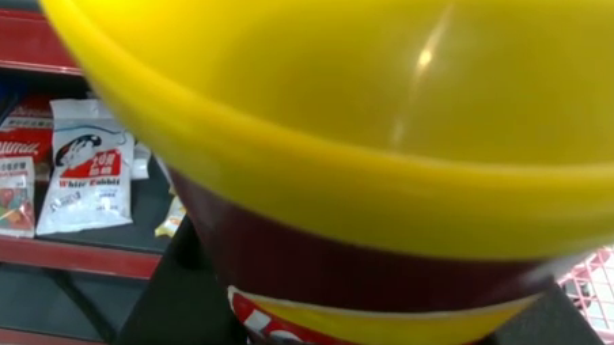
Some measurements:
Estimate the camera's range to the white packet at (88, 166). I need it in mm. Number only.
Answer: 669
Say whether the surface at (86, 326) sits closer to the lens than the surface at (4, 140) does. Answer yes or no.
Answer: no
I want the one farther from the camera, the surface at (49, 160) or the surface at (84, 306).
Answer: surface at (84, 306)
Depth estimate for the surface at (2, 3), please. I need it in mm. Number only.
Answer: 294
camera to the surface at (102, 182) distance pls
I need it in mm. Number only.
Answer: 663
